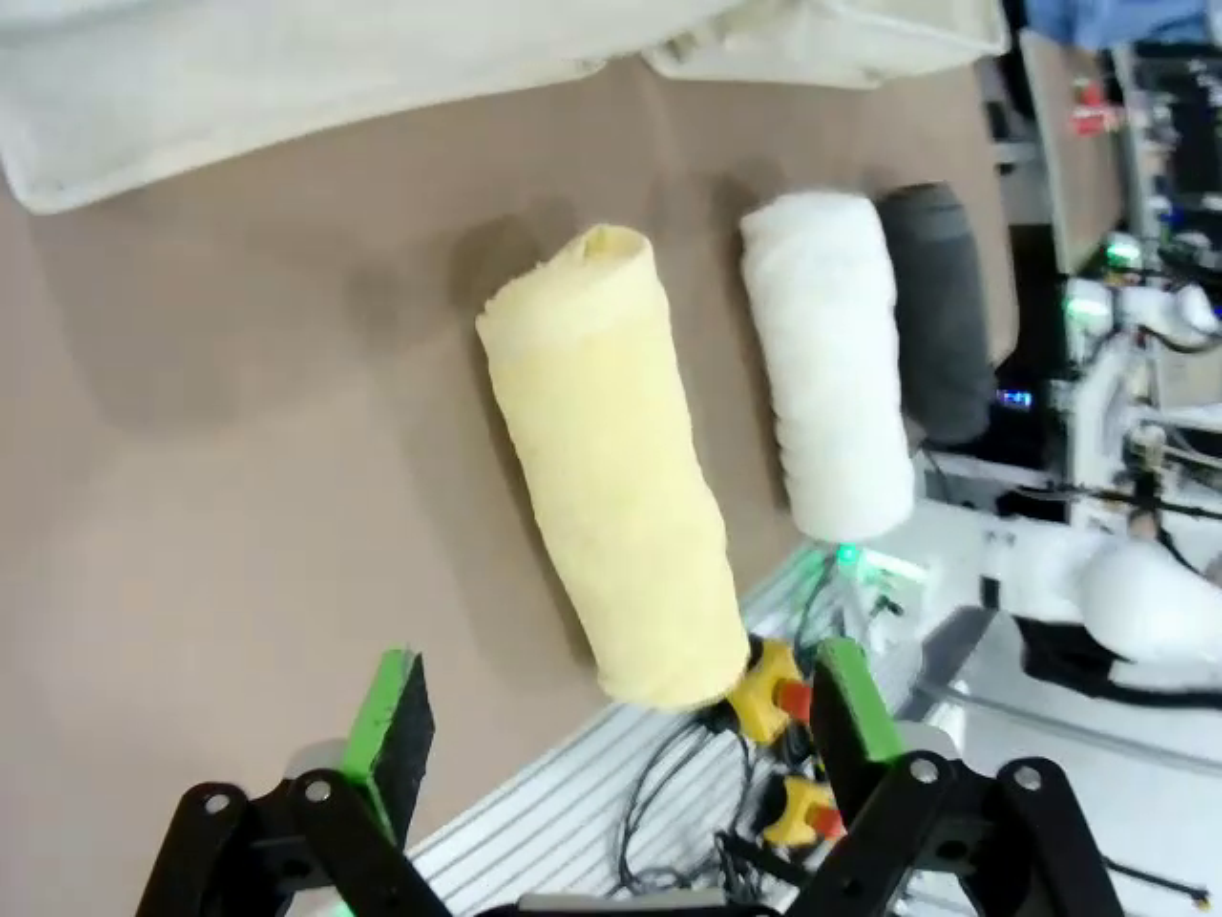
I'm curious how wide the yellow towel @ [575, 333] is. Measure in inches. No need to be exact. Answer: 3 in
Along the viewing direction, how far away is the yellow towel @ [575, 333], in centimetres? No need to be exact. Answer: 26 cm
